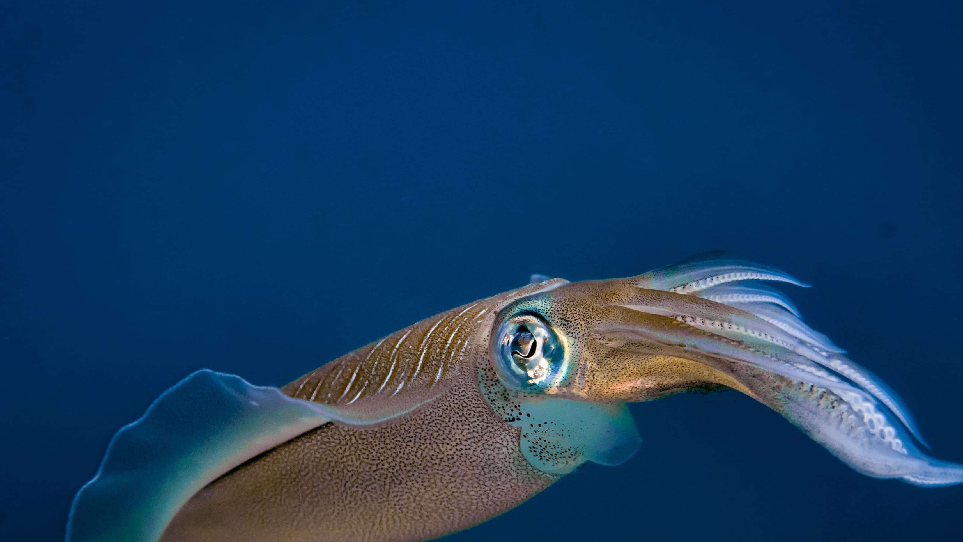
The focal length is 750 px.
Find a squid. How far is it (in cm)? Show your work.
Position in the image: (460, 422)
Edges: (73, 512), (841, 350)
Size in the image = sqrt((841 - 73)^2 + (512 - 350)^2) = 785 px
Physical size: about 22.0 cm
Depth = focal length * physical size / size in the image = 750 * 22.0 / 785 = 21.0 cm
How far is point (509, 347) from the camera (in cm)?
20.5
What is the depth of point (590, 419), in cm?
21.8
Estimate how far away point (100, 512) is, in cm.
19.2
